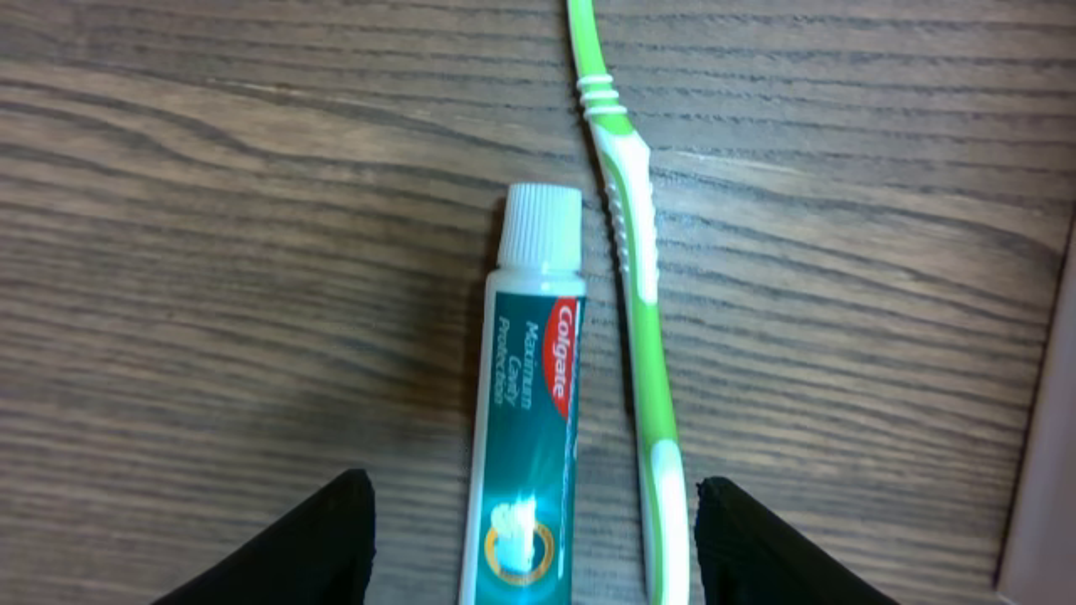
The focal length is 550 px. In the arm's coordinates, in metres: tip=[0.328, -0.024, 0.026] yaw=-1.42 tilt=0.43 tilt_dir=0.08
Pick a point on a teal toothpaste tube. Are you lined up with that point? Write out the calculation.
Teal toothpaste tube: at (522, 510)
Where the gripper would land: (533, 470)
Gap right in the image ≈ -0.001 m
Gap up in the image ≈ -0.009 m
Image right, in the arm's axes = (cos(yaw), sin(yaw)) = (cos(-1.42), sin(-1.42)) = (0.150, -0.989)
Image up, in the arm's axes = (-sin(yaw), cos(yaw)) = (0.989, 0.150)
Move = gap right · image right + gap up · image up = -0.001 · (0.150, -0.989) + (-0.009) · (0.989, 0.150) = (-0.009, 0.000) m
Goal = tip + move = (0.328, -0.024) + (-0.009, 0.000) = (0.319, -0.024) m
Length of the move = √((-0.009)² + 0.000²) = 0.009 m
Lined up (within 0.02 m)? 0.009 < 0.02, so yes
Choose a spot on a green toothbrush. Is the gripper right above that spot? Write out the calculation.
Green toothbrush: at (617, 142)
Where the gripper would land: (533, 470)
Gap right in the image ≈ 0.017 m
Gap up in the image ≈ 0.068 m
Image right, in the arm's axes = (cos(yaw), sin(yaw)) = (cos(-1.42), sin(-1.42)) = (0.150, -0.989)
Image up, in the arm's axes = (-sin(yaw), cos(yaw)) = (0.989, 0.150)
Move = gap right · image right + gap up · image up = 0.017 · (0.150, -0.989) + 0.068 · (0.989, 0.150) = (0.070, -0.007) m
Goal = tip + move = (0.328, -0.024) + (0.070, -0.007) = (0.398, -0.031) m
Length of the move = √(0.070² + (-0.007)²) = 0.070 m
Lined up (within 0.02 m)? 0.070 ≥ 0.02, so no
